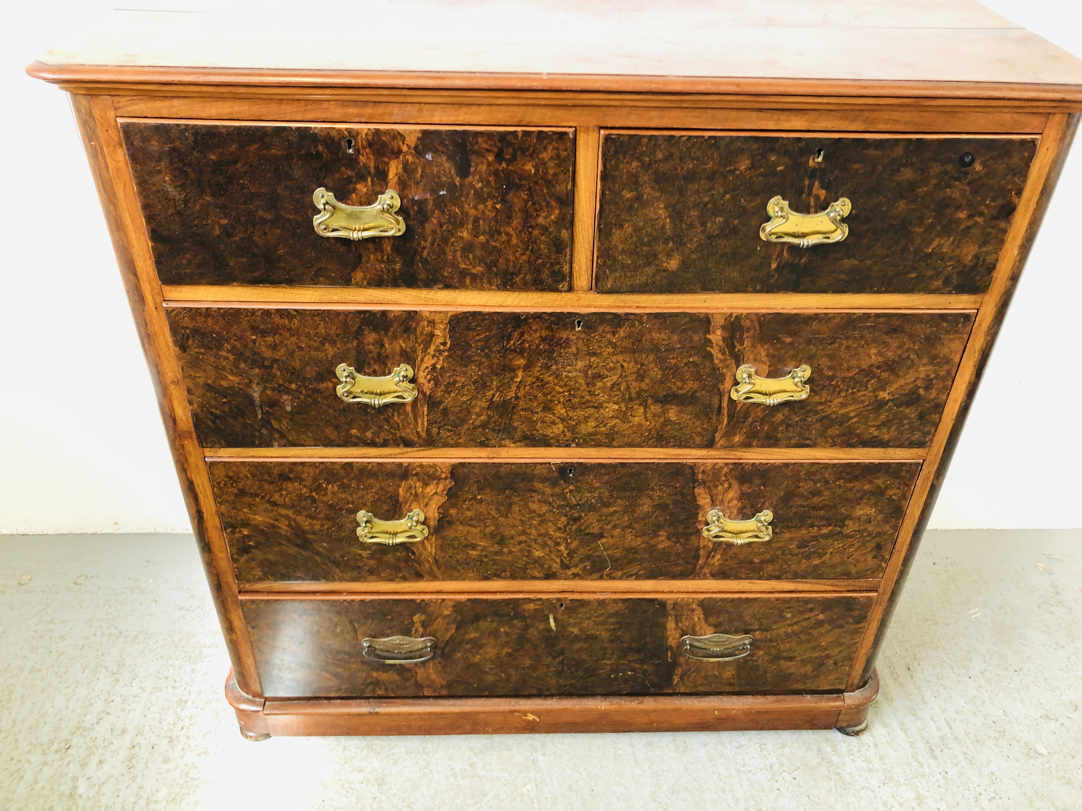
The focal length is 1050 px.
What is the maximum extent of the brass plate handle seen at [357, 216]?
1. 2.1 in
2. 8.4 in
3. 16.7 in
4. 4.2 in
4
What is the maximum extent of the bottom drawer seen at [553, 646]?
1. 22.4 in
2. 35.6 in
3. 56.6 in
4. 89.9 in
2
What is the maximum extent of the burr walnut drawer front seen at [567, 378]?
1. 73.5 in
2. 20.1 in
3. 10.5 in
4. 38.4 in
4
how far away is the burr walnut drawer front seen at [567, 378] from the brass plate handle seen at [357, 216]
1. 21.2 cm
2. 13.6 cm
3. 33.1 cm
3
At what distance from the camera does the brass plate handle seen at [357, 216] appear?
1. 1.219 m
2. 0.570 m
1
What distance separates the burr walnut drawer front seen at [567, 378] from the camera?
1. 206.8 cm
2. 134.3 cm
2
